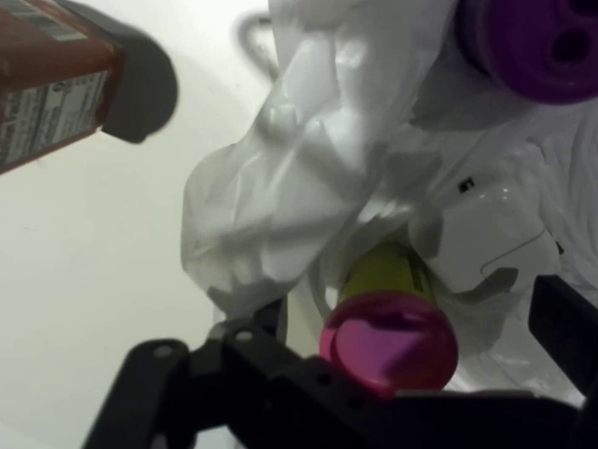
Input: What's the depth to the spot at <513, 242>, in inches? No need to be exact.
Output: About 7 inches from the camera.
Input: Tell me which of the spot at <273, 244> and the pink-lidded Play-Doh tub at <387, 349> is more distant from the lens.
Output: The pink-lidded Play-Doh tub at <387, 349>, I'd say.
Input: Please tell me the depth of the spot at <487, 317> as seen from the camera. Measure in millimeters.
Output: Close to 208 millimeters.
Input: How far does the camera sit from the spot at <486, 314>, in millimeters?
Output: About 207 millimeters.
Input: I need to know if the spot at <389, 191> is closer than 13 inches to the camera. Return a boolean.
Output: True
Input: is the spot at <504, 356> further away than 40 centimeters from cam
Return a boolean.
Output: False
